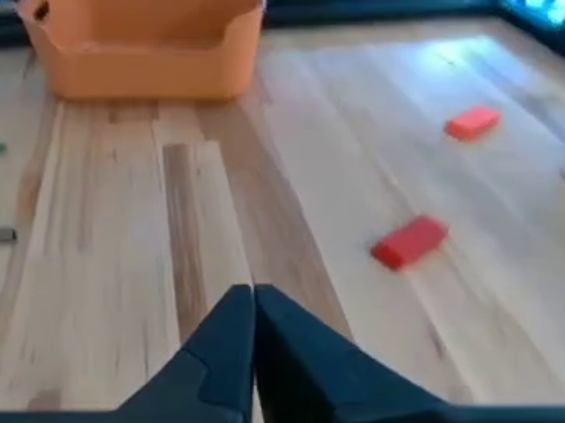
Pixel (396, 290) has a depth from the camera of 292 mm.
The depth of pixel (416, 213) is 347 mm.
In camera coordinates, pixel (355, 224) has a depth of 333 mm.
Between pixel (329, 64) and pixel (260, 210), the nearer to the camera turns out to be pixel (260, 210).
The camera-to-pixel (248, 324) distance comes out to 83 mm.
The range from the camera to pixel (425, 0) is 635 mm.
